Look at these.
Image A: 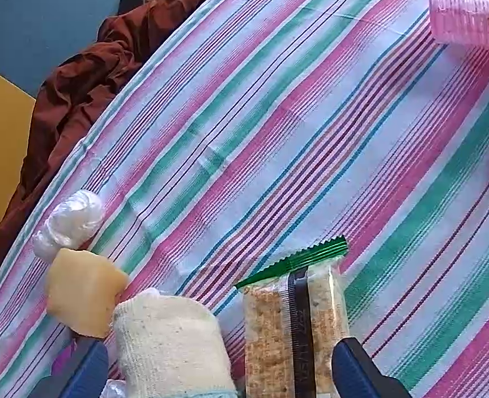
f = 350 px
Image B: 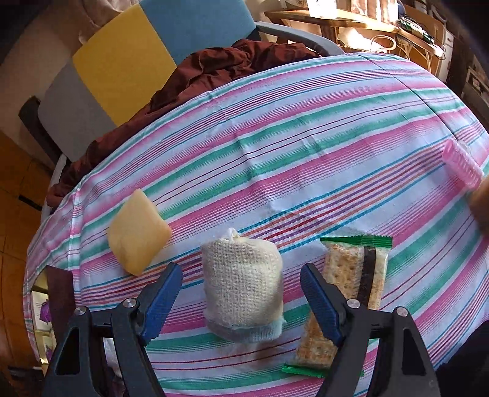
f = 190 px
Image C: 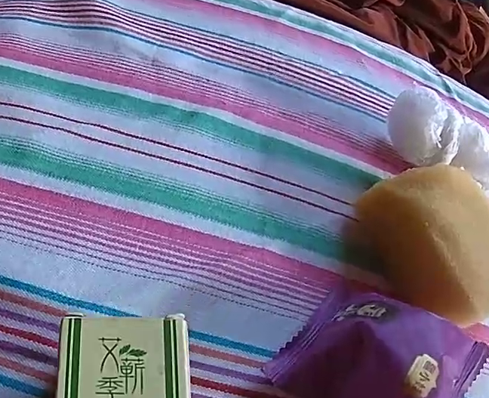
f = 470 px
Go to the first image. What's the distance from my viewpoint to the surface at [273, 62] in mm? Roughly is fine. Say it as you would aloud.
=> two hundred sixty millimetres
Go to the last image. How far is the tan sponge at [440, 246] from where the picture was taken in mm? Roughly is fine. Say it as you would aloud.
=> one hundred sixty-three millimetres
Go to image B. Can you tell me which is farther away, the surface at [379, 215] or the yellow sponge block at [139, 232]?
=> the yellow sponge block at [139, 232]
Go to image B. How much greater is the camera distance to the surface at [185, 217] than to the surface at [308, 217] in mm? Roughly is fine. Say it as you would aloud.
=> thirty-five millimetres
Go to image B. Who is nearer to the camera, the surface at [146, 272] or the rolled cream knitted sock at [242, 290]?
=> the rolled cream knitted sock at [242, 290]
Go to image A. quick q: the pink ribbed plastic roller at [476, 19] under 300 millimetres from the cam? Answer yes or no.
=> yes
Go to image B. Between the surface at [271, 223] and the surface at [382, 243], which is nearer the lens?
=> the surface at [382, 243]
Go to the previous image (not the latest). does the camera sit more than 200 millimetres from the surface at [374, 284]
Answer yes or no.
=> no
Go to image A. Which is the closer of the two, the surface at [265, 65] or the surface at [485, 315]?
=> the surface at [485, 315]
